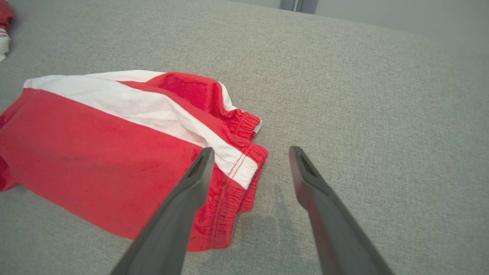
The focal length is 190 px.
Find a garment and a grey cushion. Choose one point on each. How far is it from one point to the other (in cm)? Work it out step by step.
Garment: pixel (107, 132), depth ≈ 18.0 cm
Grey cushion: pixel (364, 94), depth ≈ 24.2 cm
Offset in the image plane ≈ 29.2 cm
Depth offset = 24.2 − 18.0 = 6.2 cm
Straight-line distance = √(offset in the image plane² + depth offset²) = √(29.2² + 6.2²) = 29.9 cm
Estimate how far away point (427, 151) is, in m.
0.22
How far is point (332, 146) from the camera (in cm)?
21.5
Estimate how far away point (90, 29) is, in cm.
28.9
